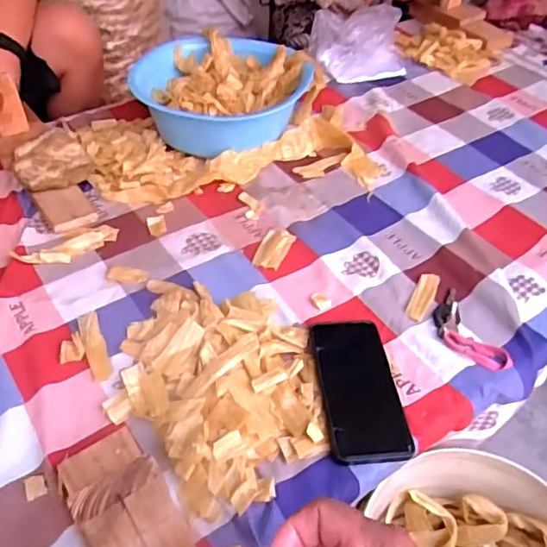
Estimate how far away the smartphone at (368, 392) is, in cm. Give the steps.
Edges: (346, 321), (376, 463)
Physical span across the view ≈ 14.9 cm
Apparent span = √((376 − 346)² + (463 − 321)²) = 145 px
Focal length ≈ 560 px
Depth = focal length × physical span / apparent span = 560 × 14.9 / 145 = 57.5 cm
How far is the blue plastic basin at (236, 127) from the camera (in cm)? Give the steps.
Edges: (127, 77), (311, 83)
Physical span across the view ≈ 30.1 cm
Apparent span = √((311 − 127)² + (83 − 77)²) = 184 px
Depth = focal length × physical span / apparent span = 560 × 30.1 / 184 = 91.6 cm
